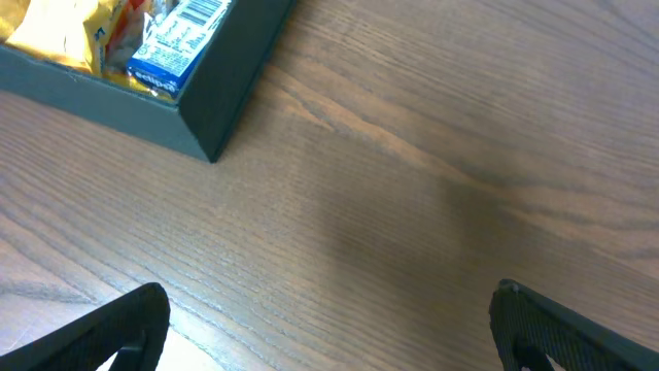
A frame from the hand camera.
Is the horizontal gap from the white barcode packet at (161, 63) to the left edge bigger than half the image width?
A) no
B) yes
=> A
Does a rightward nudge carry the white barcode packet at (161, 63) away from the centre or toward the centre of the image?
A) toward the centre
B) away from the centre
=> A
